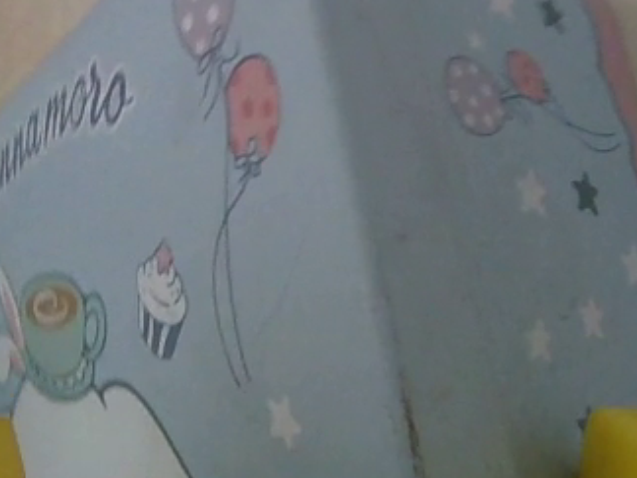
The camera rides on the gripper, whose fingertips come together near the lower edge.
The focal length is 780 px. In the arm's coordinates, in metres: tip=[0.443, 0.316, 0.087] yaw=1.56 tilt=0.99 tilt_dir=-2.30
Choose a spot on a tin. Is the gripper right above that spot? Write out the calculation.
Tin: pixel (313, 240)
Going straight down, the gripper lands at: (296, 455)
Offset right in the picture ≈ 0.010 m
Offset up in the picture ≈ 0.025 m
Picture right, in the arm's axes = (cos(yaw), sin(yaw)) = (cos(1.56), sin(1.56)) = (0.011, 1.000)
Picture up, in the arm's axes = (-sin(yaw), cos(yaw)) = (-1.000, 0.011)
Move = offset right × picture right + offset up × picture up = 0.010 × (0.011, 1.000) + 0.025 × (-1.000, 0.011) = (-0.025, 0.010) m
Goal = tip + move = (0.443, 0.316) + (-0.025, 0.010) = (0.418, 0.326) m
Length of the move = √((-0.025)² + 0.010²) = 0.027 m
Lined up (within 0.02 m)? 0.027 ≥ 0.02, so no
